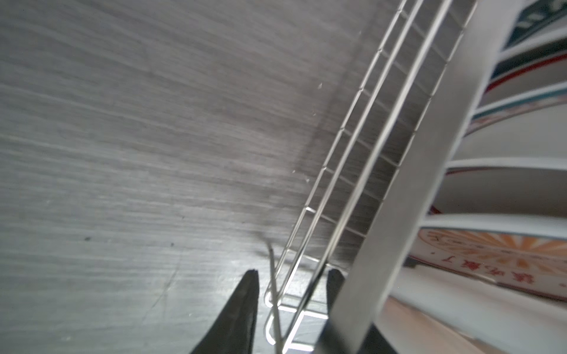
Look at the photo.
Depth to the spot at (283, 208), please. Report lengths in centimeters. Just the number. 16.5
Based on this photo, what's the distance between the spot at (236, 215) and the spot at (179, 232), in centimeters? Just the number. 4.0
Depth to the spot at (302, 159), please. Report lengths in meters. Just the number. 0.165
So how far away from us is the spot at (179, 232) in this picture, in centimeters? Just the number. 14.1
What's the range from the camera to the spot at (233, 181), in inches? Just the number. 5.9
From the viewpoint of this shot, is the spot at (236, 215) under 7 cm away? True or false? False.
